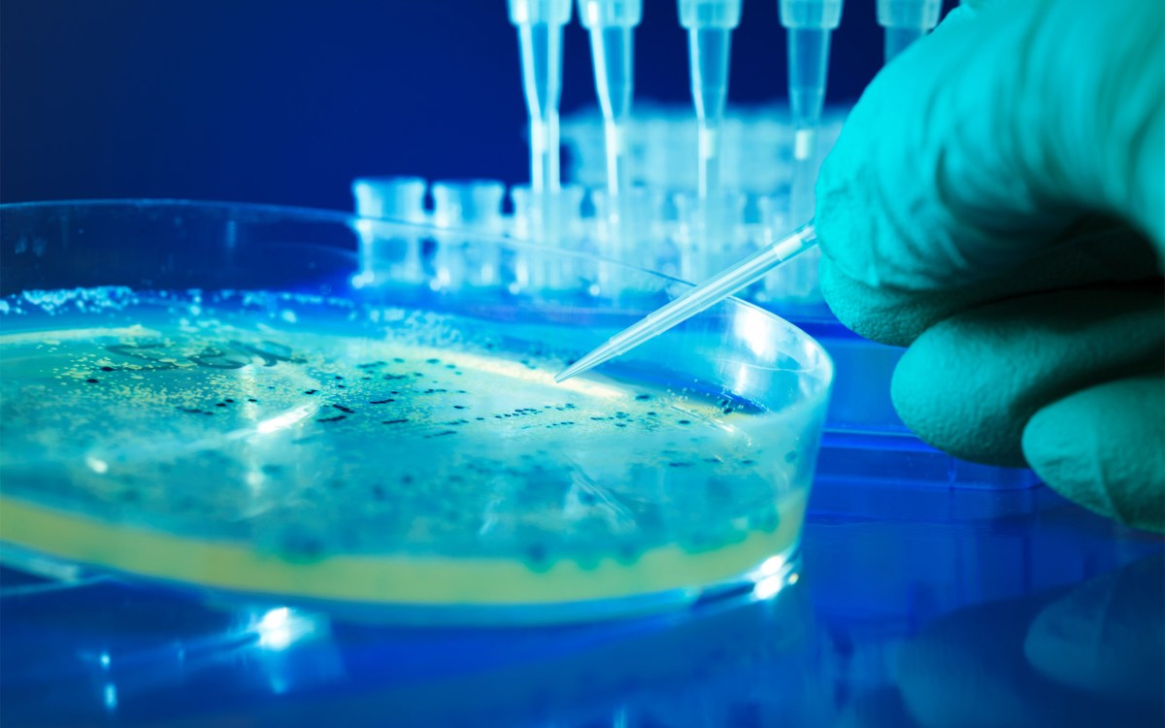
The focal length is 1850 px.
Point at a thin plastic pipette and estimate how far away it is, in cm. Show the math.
Location: (697, 298)
Edge pixels: (554, 380), (815, 233)
Apparent size = √((815 - 554)² + (380 - 233)²) = 300 px
True size ≈ 3.2 cm
Distance from the camera = focal length × true size / apparent size = 1850 × 3.2 / 300 = 19.7 cm
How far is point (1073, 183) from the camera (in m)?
0.154
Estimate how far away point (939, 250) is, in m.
0.164
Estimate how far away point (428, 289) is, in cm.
24.7
